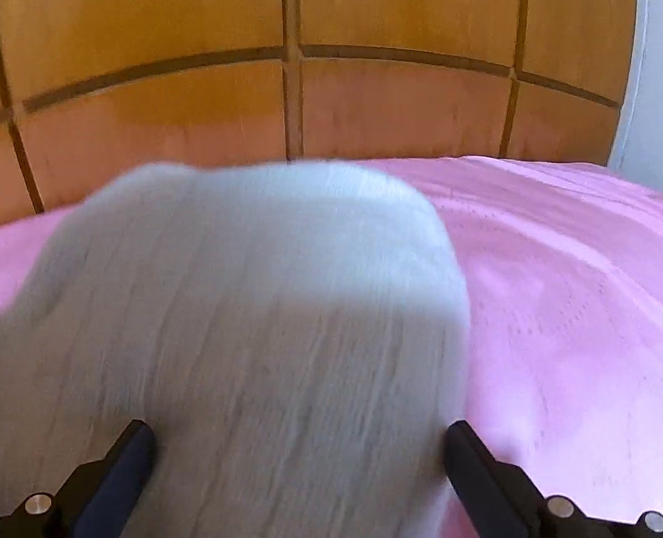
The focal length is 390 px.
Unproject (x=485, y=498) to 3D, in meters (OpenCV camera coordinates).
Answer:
(0.041, 0.057, 0.080)

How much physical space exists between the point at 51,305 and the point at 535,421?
27.1cm

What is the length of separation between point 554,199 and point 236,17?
19.81 inches

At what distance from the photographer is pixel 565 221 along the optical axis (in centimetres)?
42.9

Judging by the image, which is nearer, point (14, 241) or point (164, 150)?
point (14, 241)

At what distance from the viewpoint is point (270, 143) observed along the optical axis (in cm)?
54.0

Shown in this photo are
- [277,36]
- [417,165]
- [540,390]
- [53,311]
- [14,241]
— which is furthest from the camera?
[417,165]

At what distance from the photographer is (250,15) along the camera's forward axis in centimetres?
42.3

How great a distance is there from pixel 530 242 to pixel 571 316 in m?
0.126

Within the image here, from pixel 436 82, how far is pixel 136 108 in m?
0.448

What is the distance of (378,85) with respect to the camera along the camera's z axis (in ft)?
1.757

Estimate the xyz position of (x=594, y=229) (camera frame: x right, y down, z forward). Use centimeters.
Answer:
(34.5, -6.2, 41.6)

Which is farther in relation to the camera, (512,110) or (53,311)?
(512,110)

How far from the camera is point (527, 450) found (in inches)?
6.42

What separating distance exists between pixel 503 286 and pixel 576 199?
34.4cm

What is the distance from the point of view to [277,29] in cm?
44.6

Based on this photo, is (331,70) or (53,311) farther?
(331,70)

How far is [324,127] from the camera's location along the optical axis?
551mm

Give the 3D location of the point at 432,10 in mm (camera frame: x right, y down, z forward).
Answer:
(163, -400, 480)

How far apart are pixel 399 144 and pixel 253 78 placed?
25.4 cm

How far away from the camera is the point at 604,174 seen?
25.83 inches

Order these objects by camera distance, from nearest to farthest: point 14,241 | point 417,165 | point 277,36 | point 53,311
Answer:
1. point 53,311
2. point 14,241
3. point 277,36
4. point 417,165

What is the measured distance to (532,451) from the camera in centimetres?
16.2
